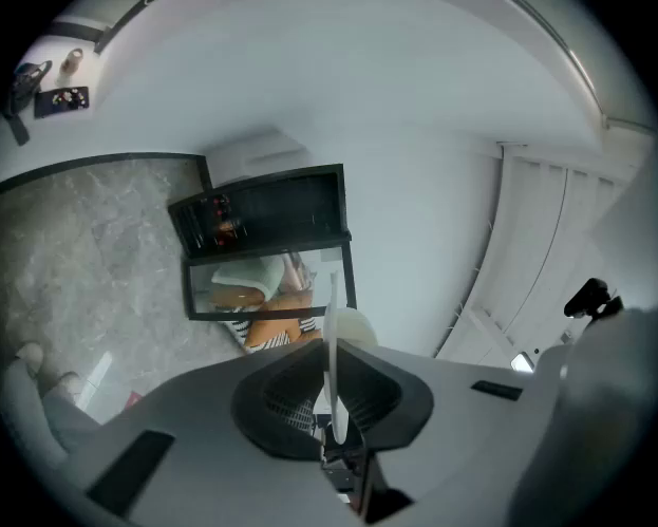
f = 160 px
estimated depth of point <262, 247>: 0.77 m
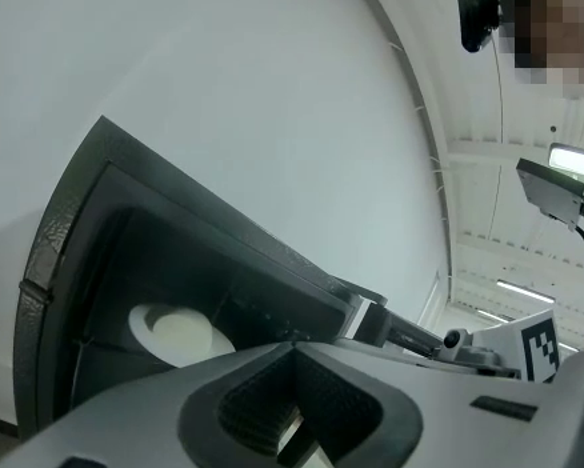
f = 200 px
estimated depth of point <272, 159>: 0.65 m
